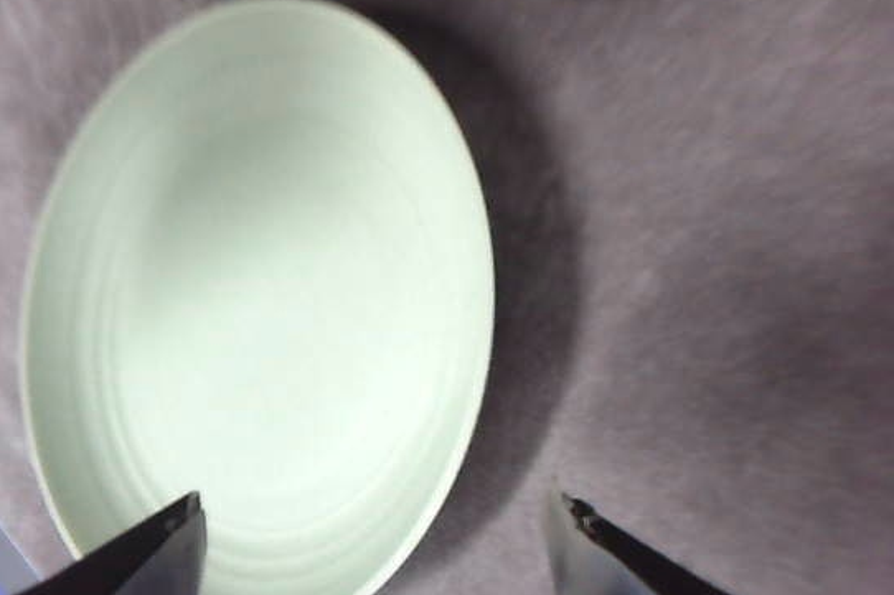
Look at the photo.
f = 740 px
(1) How far across, left or right, is the plate located at column 253, row 307 from the jaws?
Solution: Left by 4.4 cm
(2) tcp to the plate located at column 253, row 307 along the approach axis, how far
Solution: Roughly 14.2 cm
